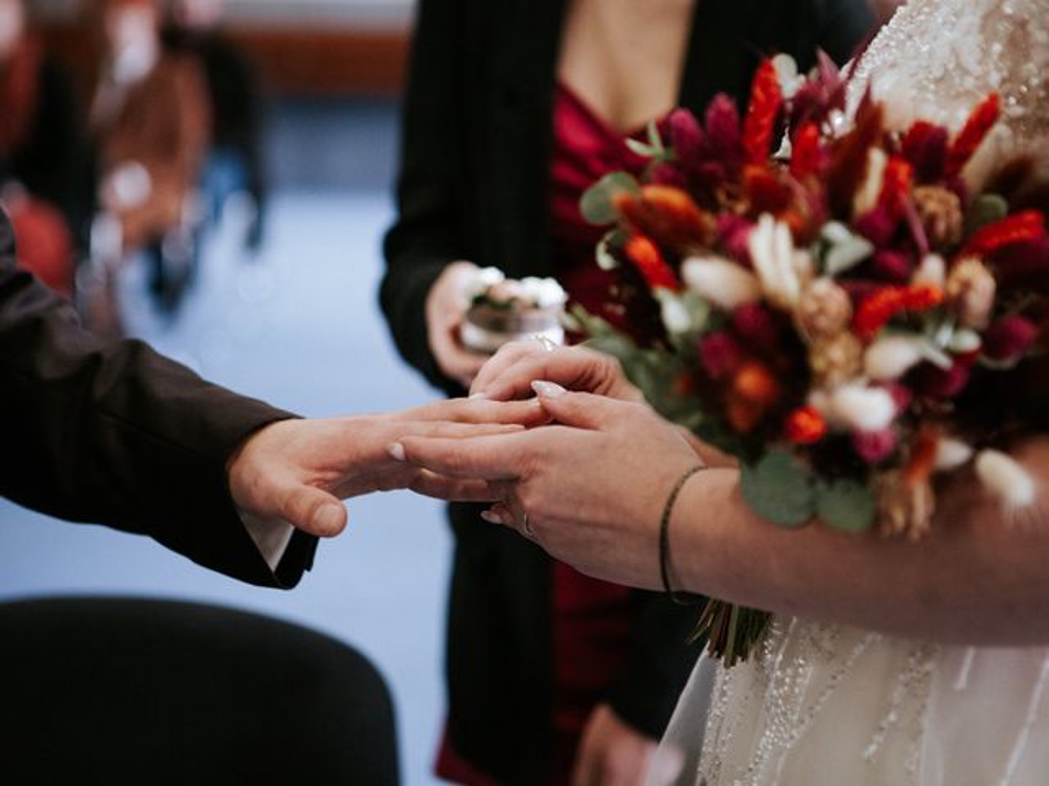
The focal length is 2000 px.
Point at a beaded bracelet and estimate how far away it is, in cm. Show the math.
Position in the image: (667, 537)
Edge pixels: (667, 595), (685, 470)
Apparent size = sqrt((685 - 667)^2 + (595 - 470)^2) = 126 px
Physical size ≈ 7.0 cm
Distance from the camera = focal length * physical size / apparent size = 2000 * 7.0 / 126 = 111.1 cm
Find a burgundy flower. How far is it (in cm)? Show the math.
Position in the image: (723, 133)
Edge pixels: (720, 94), (730, 169)
Apparent size = sqrt((730 - 720)^2 + (169 - 94)^2) = 76 px
Physical size ≈ 4.1 cm
Distance from the camera = focal length * physical size / apparent size = 2000 * 4.1 / 76 = 107.9 cm
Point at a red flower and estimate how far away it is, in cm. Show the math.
Position in the image: (762, 113)
Edge pixels: (754, 162), (771, 61)
Apparent size = sqrt((771 - 754)^2 + (162 - 61)^2) = 102 px
Physical size ≈ 5.6 cm
Distance from the camera = focal length * physical size / apparent size = 2000 * 5.6 / 102 = 109.8 cm
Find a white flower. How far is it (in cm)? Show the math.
Position in the image: (777, 262)
Edge pixels: (762, 215), (792, 310)
Apparent size = sqrt((792 - 762)^2 + (310 - 215)^2) = 100 px
Physical size ≈ 4.9 cm
Distance from the camera = focal length * physical size / apparent size = 2000 * 4.9 / 100 = 98.0 cm
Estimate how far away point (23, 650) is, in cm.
144.2
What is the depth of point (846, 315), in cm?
97.1
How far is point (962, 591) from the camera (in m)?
1.02
